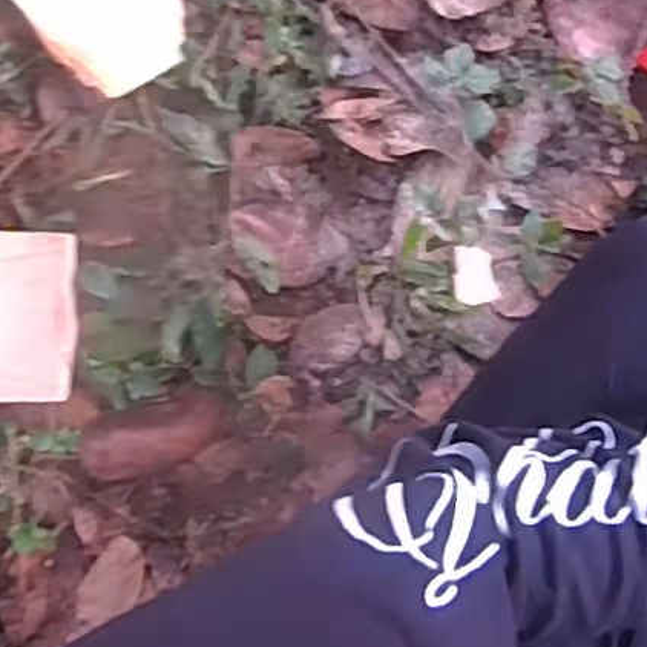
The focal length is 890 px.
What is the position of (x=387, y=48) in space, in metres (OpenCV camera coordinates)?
(0.051, -0.212, 0.678)

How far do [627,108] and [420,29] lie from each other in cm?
17.5

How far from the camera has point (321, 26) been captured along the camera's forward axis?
0.687 meters

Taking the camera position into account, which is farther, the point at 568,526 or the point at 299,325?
the point at 299,325

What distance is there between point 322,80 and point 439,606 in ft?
1.551

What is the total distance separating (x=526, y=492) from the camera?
0.362m

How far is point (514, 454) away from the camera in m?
0.372

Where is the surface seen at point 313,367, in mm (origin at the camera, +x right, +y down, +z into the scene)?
(-4, 31, 674)

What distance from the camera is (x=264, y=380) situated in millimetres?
678

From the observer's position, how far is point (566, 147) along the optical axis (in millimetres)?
644

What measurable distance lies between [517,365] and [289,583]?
0.221 meters

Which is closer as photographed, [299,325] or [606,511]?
[606,511]

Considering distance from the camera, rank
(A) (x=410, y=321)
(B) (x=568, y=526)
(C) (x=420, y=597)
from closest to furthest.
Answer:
1. (C) (x=420, y=597)
2. (B) (x=568, y=526)
3. (A) (x=410, y=321)

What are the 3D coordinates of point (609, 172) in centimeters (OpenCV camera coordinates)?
(21.6, -11.4, 64.3)

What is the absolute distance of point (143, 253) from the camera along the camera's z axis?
703 mm

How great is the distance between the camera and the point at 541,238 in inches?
21.38

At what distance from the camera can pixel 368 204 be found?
68.2 centimetres

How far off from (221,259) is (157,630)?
46.6 cm

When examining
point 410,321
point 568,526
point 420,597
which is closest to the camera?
point 420,597

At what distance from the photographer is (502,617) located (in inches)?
13.34

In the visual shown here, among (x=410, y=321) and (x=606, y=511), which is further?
(x=410, y=321)

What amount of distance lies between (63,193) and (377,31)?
0.879ft

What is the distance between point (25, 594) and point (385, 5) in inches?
20.08
